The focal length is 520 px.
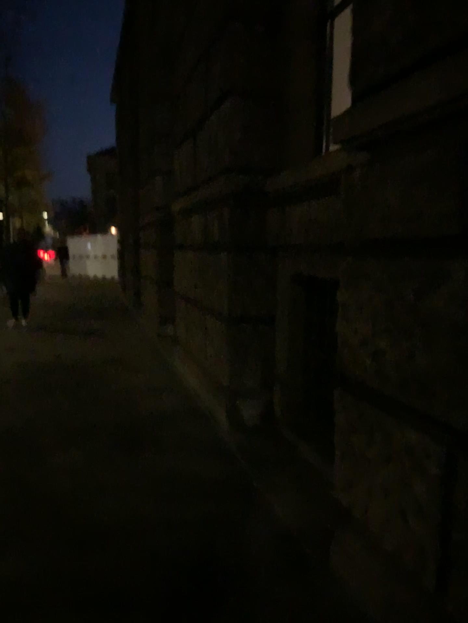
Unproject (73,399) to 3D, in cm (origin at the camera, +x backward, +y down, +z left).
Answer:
(-448, 81, 137)

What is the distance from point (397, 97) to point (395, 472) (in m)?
1.15

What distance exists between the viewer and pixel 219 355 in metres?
4.12

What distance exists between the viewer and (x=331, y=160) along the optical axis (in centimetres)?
261

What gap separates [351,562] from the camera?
195cm

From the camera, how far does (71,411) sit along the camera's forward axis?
4152mm

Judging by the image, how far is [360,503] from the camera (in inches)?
74.4

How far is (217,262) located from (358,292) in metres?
2.26

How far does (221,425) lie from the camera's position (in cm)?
381

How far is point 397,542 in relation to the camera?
167 centimetres

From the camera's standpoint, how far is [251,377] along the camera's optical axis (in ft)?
12.2

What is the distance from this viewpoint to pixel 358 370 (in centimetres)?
188

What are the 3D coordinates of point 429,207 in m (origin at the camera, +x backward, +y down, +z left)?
(-1.46, -0.27, -0.55)

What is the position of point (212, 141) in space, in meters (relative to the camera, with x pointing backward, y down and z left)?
(-3.98, -1.25, 0.16)
